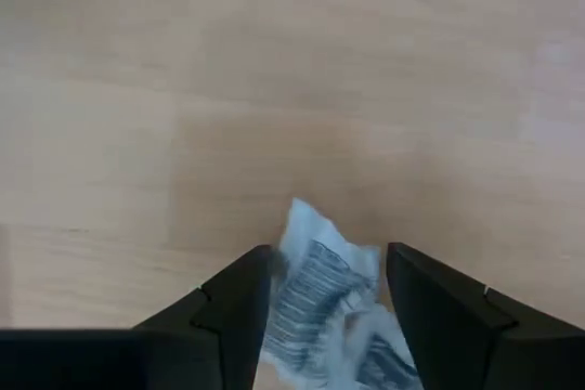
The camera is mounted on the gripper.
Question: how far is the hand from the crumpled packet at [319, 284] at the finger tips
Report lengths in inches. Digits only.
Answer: 0.4

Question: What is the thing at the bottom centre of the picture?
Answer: It is a crumpled, whitish piece of paper or wrapper with rows of dark markings on it.

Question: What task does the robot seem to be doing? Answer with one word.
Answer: Grasping

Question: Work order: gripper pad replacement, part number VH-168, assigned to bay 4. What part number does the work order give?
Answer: The part number on the work order is VH-168.

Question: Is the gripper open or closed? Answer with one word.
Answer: Open

